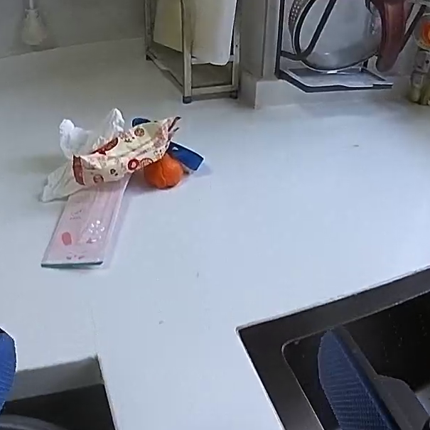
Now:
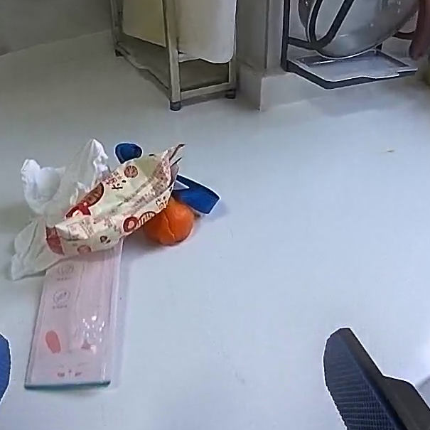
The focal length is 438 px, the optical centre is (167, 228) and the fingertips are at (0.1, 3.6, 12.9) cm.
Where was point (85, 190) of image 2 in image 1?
[104, 140]
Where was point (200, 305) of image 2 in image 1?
[177, 227]
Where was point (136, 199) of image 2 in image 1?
[140, 150]
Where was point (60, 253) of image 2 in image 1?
[81, 183]
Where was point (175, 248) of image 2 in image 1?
[166, 191]
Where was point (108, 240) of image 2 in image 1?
[116, 173]
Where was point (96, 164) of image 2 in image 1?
[114, 125]
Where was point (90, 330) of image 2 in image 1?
[94, 231]
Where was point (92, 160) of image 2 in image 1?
[112, 122]
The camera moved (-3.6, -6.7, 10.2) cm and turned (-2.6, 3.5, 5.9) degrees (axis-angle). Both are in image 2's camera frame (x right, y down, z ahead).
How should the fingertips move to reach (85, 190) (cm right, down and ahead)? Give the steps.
Same point in image 1: (104, 140)
Lens distortion: small
Without the rotation = (104, 140) rotated by (2.6, -3.5, -5.9) degrees = (66, 127)
Disparity in y = 127 - 190 = -63 px
Pixels from centre = 127 - 228 = -101 px
Depth = (focal length * move down - pixels from centre * move ahead) / disparity = (438 * (-6.7) - (-101) * 10.2) / (-63) = (-2934.6 - (-1030.2)) / (-63) = -1904.4 / (-63) = 30.2 cm
Right of the camera = (x - centre x) * depth / focal length = (85 - 167) * 30.2 / 438 = -5.7 cm
Down from the camera = (y - centre y) * depth / focal length = (190 - 228) * 30.2 / 438 = -2.6 cm
Offset = (right, down, depth) - fingertips = (-5.7, -2.6, 30.2) - (0.1, 3.6, 12.9) = (-5.8, -6.2, 17.3) cm
Would the fingertips close on that exact spot? no
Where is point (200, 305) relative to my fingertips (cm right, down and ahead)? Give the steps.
Same point in image 1: (177, 227)
Lens distortion: small
Without the rotation = (177, 227) rotated by (2.6, -3.5, -5.9) degrees = (149, 207)
Disparity in y = 207 - 305 = -98 px
Pixels from centre = 207 - 228 = -21 px
Depth = (focal length * move down - pixels from centre * move ahead) / disparity = (438 * (-6.7) - (-21) * 10.2) / (-98) = (-2934.6 - (-214.2)) / (-98) = -2720.4 / (-98) = 27.8 cm
Right of the camera = (x - centre x) * depth / focal length = (200 - 167) * 27.8 / 438 = 2.1 cm
Down from the camera = (y - centre y) * depth / focal length = (305 - 228) * 27.8 / 438 = 4.9 cm
Offset = (right, down, depth) - fingertips = (2.1, 4.9, 27.8) - (0.1, 3.6, 12.9) = (2.0, 1.3, 14.9) cm
Would the fingertips close on that exact spot? no
